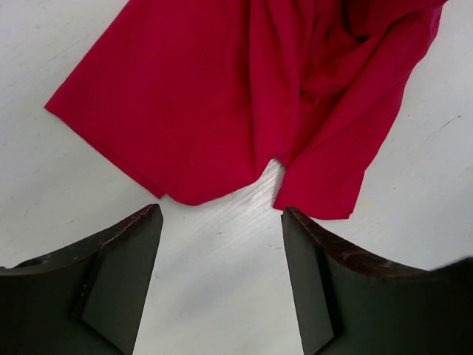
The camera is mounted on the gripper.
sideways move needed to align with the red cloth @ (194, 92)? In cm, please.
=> left by 2.4 cm
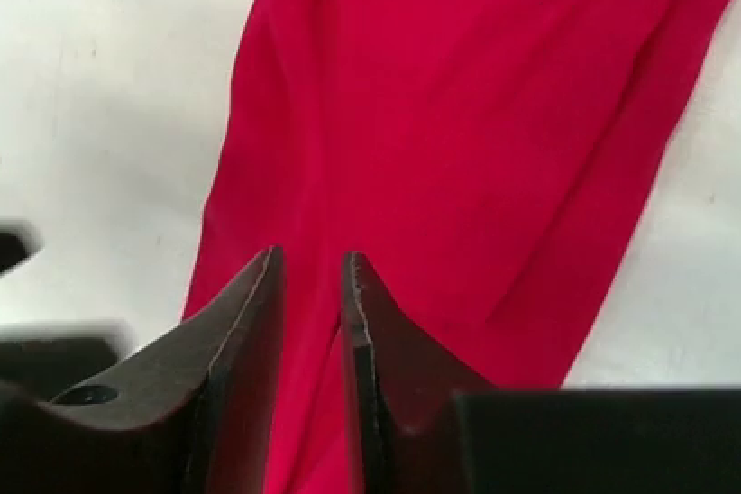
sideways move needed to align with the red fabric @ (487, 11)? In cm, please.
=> right by 6.6 cm
